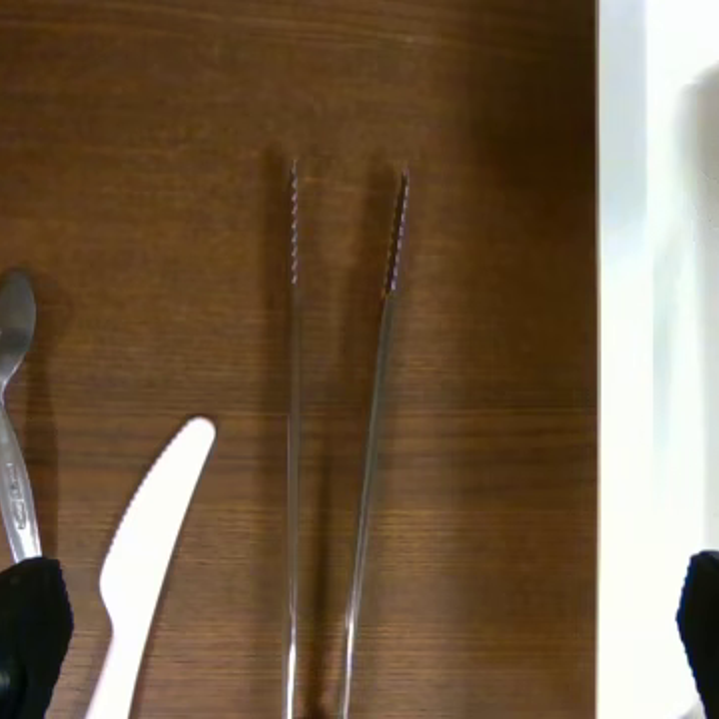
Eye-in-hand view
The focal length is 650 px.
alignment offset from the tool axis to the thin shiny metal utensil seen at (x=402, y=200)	right 0.009m / up 0.018m
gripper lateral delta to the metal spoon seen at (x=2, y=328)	left 0.136m
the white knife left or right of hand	left
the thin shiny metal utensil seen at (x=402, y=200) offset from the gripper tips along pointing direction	0.179m
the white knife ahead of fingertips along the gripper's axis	0.109m
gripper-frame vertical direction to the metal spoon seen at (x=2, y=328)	down
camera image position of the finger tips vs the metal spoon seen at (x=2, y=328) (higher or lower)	lower
